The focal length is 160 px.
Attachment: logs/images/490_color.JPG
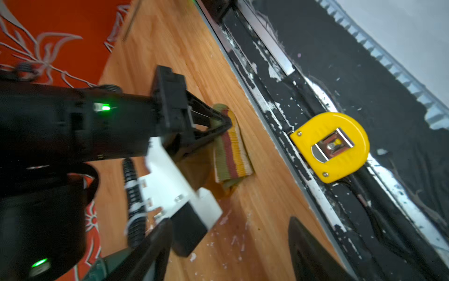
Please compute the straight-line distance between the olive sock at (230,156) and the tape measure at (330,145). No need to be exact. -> 10 cm
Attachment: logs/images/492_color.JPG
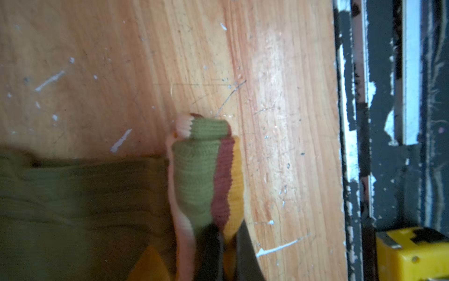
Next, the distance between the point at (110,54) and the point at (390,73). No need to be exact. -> 19 cm
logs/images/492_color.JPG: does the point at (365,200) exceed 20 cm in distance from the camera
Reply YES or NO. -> NO
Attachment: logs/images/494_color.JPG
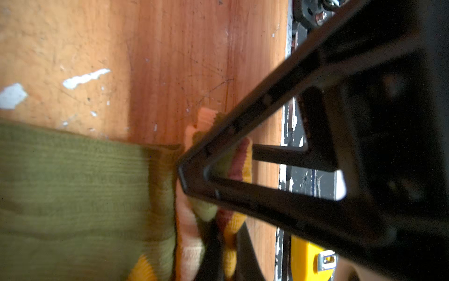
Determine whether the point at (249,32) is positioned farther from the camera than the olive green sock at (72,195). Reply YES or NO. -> YES
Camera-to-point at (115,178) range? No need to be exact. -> 8 cm
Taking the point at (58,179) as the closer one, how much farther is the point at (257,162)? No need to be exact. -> 7 cm
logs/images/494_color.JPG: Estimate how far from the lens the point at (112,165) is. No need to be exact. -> 8 cm
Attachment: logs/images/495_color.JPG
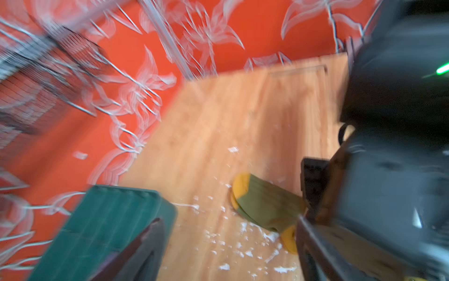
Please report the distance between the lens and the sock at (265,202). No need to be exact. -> 34 cm
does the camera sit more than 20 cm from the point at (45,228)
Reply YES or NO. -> YES
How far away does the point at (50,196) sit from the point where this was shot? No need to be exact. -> 45 cm
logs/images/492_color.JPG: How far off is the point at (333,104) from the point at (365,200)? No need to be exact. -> 8 cm
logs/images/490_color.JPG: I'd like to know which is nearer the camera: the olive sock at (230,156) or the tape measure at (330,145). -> the tape measure
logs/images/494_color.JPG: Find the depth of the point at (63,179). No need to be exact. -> 7 cm
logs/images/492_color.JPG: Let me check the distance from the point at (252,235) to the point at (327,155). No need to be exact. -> 8 cm
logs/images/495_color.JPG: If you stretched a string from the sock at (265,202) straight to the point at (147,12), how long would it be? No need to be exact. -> 83 cm
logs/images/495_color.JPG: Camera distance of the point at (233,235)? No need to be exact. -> 33 cm
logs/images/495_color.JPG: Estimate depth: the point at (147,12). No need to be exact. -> 68 cm
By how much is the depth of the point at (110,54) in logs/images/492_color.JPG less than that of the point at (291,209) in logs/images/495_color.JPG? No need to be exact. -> 22 cm
